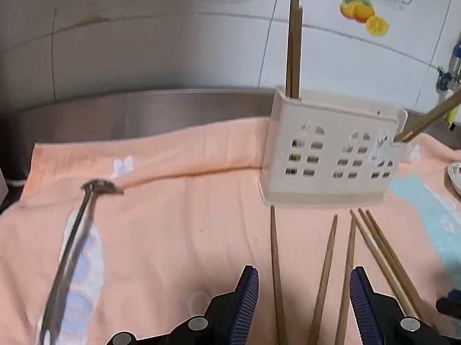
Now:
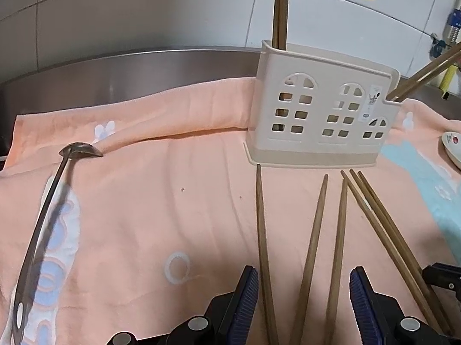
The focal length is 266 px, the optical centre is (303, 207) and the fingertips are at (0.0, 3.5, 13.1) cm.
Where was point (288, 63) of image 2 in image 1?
[300, 112]
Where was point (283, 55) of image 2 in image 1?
[296, 104]
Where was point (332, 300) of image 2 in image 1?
[340, 335]
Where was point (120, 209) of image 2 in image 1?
[142, 246]
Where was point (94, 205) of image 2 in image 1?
[117, 241]
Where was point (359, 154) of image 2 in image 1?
[367, 193]
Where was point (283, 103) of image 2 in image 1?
[296, 149]
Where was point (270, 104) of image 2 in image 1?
[283, 150]
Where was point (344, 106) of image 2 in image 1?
[354, 151]
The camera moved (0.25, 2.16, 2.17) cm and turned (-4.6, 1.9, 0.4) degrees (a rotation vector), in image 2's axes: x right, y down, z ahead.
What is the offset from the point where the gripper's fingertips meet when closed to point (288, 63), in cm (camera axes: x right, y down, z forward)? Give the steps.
Same point in image 1: (300, 112)
Lens distortion: too large to triangulate
Estimated depth ≈ 23.4 cm
Right of the camera ≈ -1.5 cm
Down from the camera ≈ -14.2 cm
From the fingertips = (right, down, depth) - fingertips = (-1.5, -14.2, 23.4) - (0.0, 3.5, 13.1) = (-1.5, -17.7, 10.3) cm
Between the fingers? no
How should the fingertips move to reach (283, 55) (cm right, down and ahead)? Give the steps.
Same point in image 1: (296, 104)
Lens distortion: too large to triangulate
Estimated depth ≈ 22.6 cm
Right of the camera ≈ -2.0 cm
Down from the camera ≈ -14.7 cm
From the fingertips = (right, down, depth) - fingertips = (-2.0, -14.7, 22.6) - (0.0, 3.5, 13.1) = (-2.0, -18.2, 9.5) cm
Between the fingers? no
